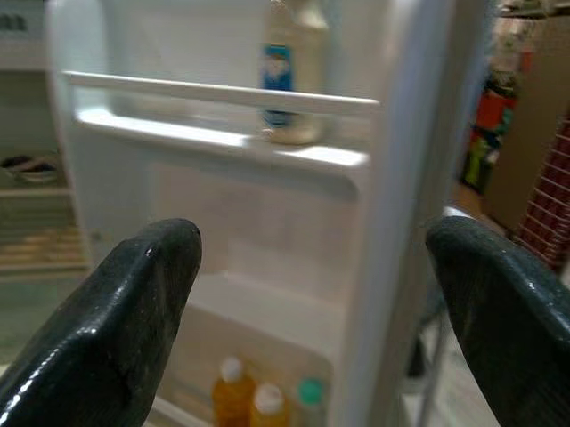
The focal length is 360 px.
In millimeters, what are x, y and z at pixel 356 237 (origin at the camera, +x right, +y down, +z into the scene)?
(59, 23, 293)

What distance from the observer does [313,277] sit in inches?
15.87

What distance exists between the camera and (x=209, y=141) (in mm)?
329

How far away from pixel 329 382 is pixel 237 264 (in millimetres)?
179

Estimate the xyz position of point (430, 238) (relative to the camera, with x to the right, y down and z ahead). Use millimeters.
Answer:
(40, 8, 98)

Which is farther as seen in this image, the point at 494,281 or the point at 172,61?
the point at 172,61

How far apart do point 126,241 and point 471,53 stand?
28.5 centimetres

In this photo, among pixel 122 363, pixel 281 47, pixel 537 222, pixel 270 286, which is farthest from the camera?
pixel 537 222

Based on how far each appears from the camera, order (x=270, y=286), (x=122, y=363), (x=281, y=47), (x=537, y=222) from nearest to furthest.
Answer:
(x=122, y=363), (x=281, y=47), (x=270, y=286), (x=537, y=222)

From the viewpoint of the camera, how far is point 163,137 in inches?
13.72

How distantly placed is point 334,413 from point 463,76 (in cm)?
34.0

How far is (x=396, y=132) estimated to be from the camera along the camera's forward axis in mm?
249

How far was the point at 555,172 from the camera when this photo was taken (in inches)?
46.52

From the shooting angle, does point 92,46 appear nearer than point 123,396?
No

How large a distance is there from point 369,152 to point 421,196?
0.07 metres

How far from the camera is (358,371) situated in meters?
0.36

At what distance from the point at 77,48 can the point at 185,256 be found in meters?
0.39

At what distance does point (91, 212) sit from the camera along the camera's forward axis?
43.3 cm

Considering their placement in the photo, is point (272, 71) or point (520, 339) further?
point (272, 71)

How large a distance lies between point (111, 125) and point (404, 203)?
29.6cm

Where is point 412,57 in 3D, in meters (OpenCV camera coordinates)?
(0.083, -0.098, 0.230)

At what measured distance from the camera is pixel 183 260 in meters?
0.09

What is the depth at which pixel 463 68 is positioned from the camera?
0.27m
